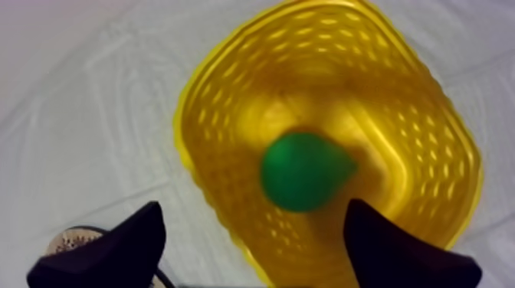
**Camera-to-green pear range in cm? No need to be exact. Number only.**
28

**For my lab report, what is the width of the green pear in cm? No need to be exact. Number only.**
8

